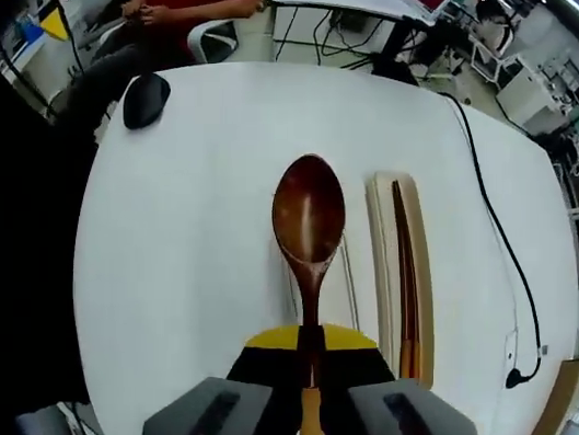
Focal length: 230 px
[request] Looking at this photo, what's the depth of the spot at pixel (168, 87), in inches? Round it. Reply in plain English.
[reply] Measured from the camera, the spot at pixel (168, 87) is 10 in away.
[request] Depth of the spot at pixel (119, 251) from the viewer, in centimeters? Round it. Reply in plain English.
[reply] Looking through the camera, the spot at pixel (119, 251) is about 19 cm away.
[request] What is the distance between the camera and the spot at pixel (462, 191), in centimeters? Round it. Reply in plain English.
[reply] Relative to the camera, the spot at pixel (462, 191) sits at a depth of 26 cm.
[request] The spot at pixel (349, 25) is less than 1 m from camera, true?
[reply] no
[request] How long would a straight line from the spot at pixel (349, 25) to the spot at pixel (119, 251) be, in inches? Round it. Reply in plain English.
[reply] The estimated distance from the spot at pixel (119, 251) to the spot at pixel (349, 25) is 95 in.
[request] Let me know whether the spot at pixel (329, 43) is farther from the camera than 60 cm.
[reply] yes
